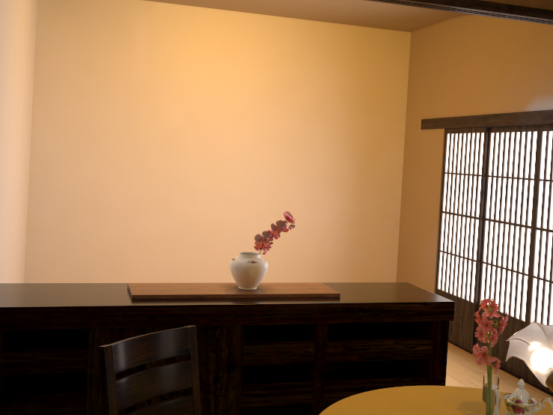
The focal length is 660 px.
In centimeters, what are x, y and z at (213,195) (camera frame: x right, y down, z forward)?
(-63, -12, 663)

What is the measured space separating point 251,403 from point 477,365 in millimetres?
3110

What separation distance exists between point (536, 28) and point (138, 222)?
393cm

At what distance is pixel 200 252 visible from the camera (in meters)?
6.65

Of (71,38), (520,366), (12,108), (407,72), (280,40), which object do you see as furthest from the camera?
(407,72)

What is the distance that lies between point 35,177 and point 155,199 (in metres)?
1.12

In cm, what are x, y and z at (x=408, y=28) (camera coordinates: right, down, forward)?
(138, -188, 689)

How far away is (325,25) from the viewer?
6815 mm

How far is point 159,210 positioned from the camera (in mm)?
6485

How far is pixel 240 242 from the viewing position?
6.75 metres

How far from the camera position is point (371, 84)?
7.02m

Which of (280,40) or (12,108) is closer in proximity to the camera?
(12,108)

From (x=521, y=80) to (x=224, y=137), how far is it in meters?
2.83

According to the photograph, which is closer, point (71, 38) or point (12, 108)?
point (12, 108)

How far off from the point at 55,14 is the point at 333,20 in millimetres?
2720

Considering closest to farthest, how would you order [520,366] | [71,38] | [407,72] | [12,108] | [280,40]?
[12,108], [520,366], [71,38], [280,40], [407,72]

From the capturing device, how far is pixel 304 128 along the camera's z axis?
6847 millimetres

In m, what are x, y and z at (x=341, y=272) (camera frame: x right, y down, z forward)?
(0.69, 0.69, 7.11)

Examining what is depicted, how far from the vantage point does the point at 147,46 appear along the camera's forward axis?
6306mm

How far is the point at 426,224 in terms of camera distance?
22.1ft

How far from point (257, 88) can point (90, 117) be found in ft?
5.46

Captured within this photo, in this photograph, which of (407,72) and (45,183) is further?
(407,72)

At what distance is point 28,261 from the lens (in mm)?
6177
